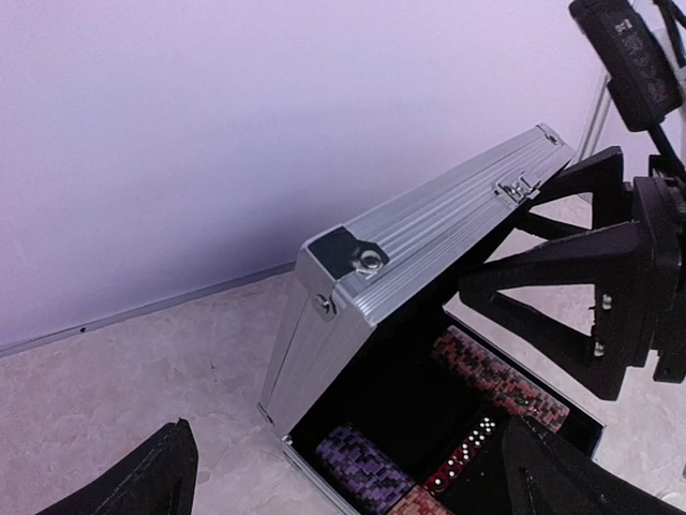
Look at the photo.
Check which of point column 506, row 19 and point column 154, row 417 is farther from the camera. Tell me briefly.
Probably point column 506, row 19.
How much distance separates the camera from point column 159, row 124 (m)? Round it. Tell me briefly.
It's 0.30 m away.
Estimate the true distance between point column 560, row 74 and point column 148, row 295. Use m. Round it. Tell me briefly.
The distance is about 0.69 m.
